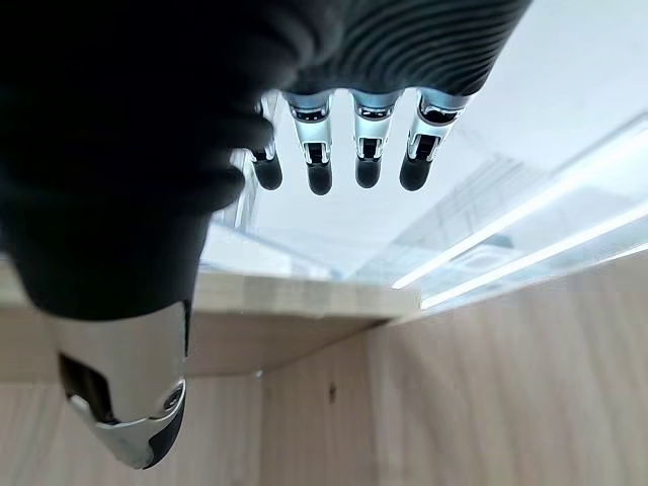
Input: Guess how far pixel (82, 456) is from the lens.
A) 37.5 centimetres B) 65.1 centimetres
Output: A
Input: How far is pixel (290, 81) from where the picture was taken?
A) 24.4 centimetres B) 47.7 centimetres C) 12.5 centimetres D) 6.4 centimetres
Output: D
Input: How far is pixel (52, 468) from where the picture was taken?
A) 77.0 centimetres B) 16.8 centimetres C) 35.9 centimetres D) 7.8 centimetres
Output: C
Input: Checking: how far is pixel (185, 422) from my camera right now?
A) 15.1 centimetres B) 42.8 centimetres C) 25.4 centimetres
Output: B
Input: Measure how far pixel (52, 468) and pixel (332, 37) are from each other.
A) 81.2 centimetres B) 51.0 centimetres C) 129.2 centimetres
Output: B
